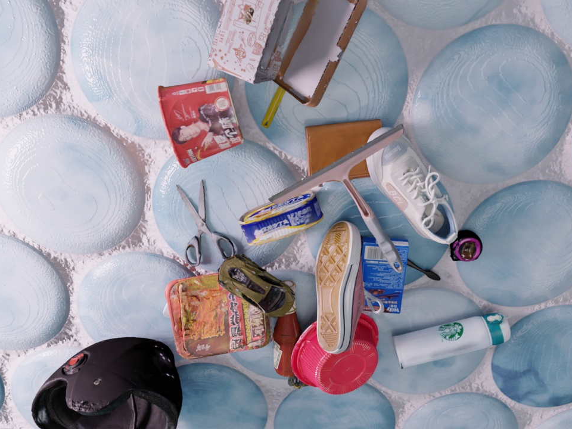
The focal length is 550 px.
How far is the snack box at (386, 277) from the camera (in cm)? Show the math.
Edge pixels: (392, 239), (386, 312)
True size across the line of sight ≈ 14.0 cm
Size in the image = √((392 - 386)² + (312 - 239)²) = 73 px
Depth = focal length × true size / size in the image = 550 × 14.0 / 73 = 105.5 cm
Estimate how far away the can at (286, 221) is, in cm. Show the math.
Edge pixels: (241, 229), (320, 207)
True size across the line of sight ≈ 14.7 cm
Size in the image = √((320 - 241)² + (229 - 207)²) = 82 px
Depth = focal length × true size / size in the image = 550 × 14.7 / 82 = 98.6 cm
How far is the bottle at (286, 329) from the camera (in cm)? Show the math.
Edge pixels: (293, 282), (279, 375)
True size across the line of sight ≈ 18.7 cm
Size in the image = √((293 - 279)² + (375 - 282)²) = 94 px
Depth = focal length × true size / size in the image = 550 × 18.7 / 94 = 109.4 cm
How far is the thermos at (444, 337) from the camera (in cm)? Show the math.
Edge pixels: (396, 353), (509, 326)
True size across the line of sight ≈ 23.3 cm
Size in the image = √((509 - 396)² + (353 - 326)²) = 116 px
Depth = focal length × true size / size in the image = 550 × 23.3 / 116 = 110.5 cm
